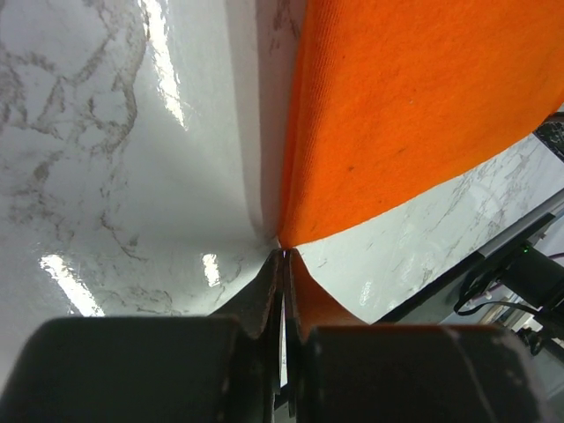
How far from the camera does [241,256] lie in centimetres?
13.9

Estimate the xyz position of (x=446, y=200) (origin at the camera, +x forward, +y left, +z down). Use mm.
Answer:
(232, -108, -8)

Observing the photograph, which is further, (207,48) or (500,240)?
(500,240)

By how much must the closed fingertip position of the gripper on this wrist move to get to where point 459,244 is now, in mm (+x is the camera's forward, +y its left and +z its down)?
(168, -161, 11)

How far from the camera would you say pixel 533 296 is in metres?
0.426

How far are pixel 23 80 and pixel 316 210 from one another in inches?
3.99

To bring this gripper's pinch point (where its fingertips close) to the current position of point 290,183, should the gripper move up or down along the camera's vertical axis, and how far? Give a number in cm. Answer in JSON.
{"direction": "up", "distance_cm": 2.9}

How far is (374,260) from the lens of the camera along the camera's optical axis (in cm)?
22.1

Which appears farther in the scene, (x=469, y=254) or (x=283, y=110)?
(x=469, y=254)

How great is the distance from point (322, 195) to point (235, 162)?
42 millimetres

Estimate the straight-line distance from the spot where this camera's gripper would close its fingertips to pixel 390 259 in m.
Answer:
0.116

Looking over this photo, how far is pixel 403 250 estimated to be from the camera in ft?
0.792

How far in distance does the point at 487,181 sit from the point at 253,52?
0.234m

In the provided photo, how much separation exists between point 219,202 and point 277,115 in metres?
0.034

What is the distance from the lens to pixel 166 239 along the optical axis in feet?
0.364

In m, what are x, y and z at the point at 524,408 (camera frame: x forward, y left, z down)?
(0.029, -0.020, 0.017)

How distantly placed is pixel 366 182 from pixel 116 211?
0.100m

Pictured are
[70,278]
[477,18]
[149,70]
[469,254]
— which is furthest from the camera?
[469,254]

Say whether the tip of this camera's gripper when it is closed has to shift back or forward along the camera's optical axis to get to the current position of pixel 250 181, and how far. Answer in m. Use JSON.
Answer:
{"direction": "back", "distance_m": 0.032}

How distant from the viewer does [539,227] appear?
1.541 ft

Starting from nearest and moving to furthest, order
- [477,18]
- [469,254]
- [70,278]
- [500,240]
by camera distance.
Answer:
[70,278] → [477,18] → [469,254] → [500,240]

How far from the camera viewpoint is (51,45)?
6.6 centimetres

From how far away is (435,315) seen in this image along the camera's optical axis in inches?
16.76

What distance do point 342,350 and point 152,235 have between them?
0.291ft

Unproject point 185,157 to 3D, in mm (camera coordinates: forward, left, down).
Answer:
(98, 29, -16)

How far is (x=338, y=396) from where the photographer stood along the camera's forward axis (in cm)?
3.0

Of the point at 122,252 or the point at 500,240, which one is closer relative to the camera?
the point at 122,252
